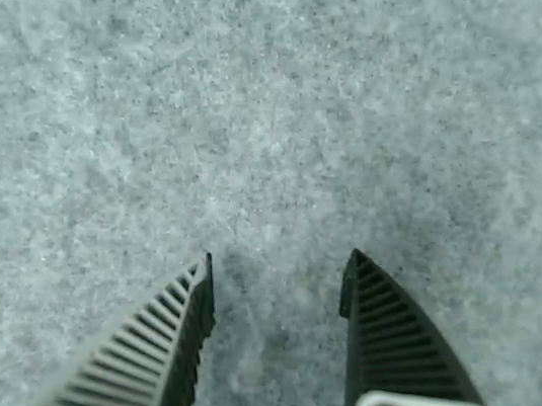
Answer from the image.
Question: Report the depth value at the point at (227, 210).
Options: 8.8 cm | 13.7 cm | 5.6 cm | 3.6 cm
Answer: 13.7 cm

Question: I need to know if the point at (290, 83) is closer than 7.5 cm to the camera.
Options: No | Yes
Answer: No

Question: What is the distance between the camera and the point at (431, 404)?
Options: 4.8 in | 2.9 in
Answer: 2.9 in

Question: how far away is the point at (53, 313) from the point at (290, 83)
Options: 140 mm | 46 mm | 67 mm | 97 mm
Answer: 97 mm

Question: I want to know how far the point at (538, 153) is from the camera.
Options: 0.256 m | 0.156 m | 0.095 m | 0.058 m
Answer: 0.156 m

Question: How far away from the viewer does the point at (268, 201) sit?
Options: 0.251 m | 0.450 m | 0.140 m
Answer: 0.140 m

